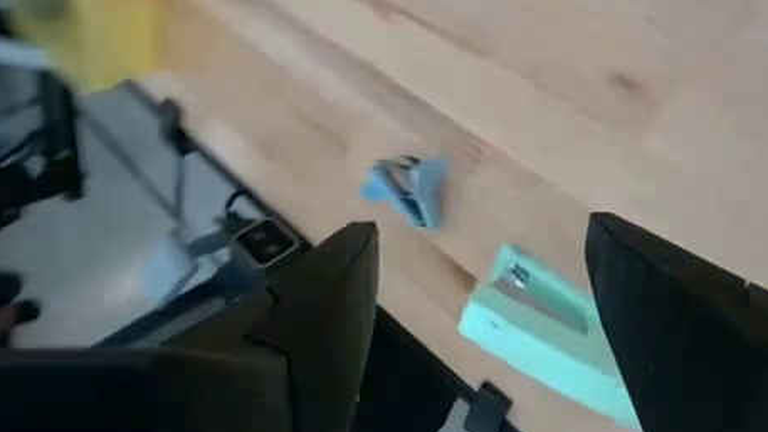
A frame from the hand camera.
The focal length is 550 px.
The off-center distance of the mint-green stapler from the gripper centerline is 4.4 centimeters to the right.
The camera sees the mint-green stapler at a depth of 29.3 centimeters.
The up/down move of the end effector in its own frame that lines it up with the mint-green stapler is 13.7 centimeters down.
